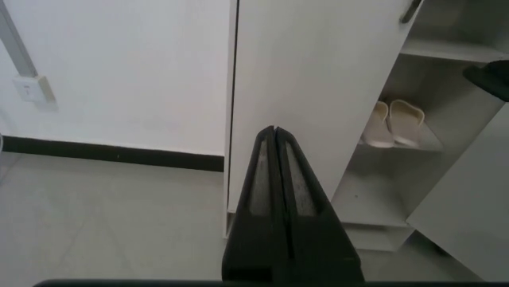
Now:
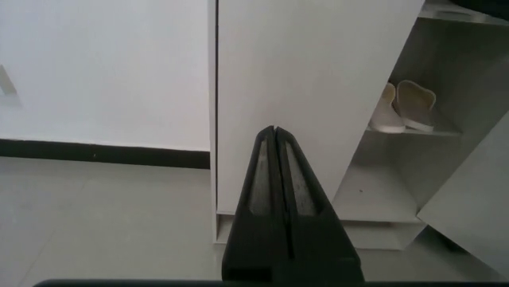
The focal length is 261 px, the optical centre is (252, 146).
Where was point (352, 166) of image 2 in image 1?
[349, 172]
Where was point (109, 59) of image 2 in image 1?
[137, 73]
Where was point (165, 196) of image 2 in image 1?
[180, 195]
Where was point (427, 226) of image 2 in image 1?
[415, 231]
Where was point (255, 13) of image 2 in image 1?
[267, 54]
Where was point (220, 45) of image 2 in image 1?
[239, 77]
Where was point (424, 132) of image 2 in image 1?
[411, 147]
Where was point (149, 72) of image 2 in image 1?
[172, 86]
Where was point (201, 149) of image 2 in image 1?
[216, 153]
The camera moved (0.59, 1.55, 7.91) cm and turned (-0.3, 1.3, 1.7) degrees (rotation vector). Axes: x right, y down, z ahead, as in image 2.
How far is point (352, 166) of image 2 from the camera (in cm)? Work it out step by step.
Match in image 1: (349, 172)
Lens distortion: small
With the camera's turn undone = (349, 172) rotated by (0.3, -1.3, -1.7) degrees = (343, 168)
Disparity in x = 343 - 352 = -9 px, too small to triangulate
Estimated depth ≈ 69.6 cm
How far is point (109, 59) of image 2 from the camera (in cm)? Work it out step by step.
Match in image 1: (137, 73)
Lens distortion: small
With the camera's turn undone = (137, 73) rotated by (0.3, -1.3, -1.7) degrees = (128, 74)
Disparity in x = 128 - 109 = 19 px
Pixels from centre = 128 - 252 = -124 px
Depth = (focal length · move right - pixels from centre · move ahead) / disparity = (261 · 0.59 - (-124) · 7.91) / 19 = (153.99 - (-980.84)) / 19 = 1134.83 / 19 = 59.7 cm
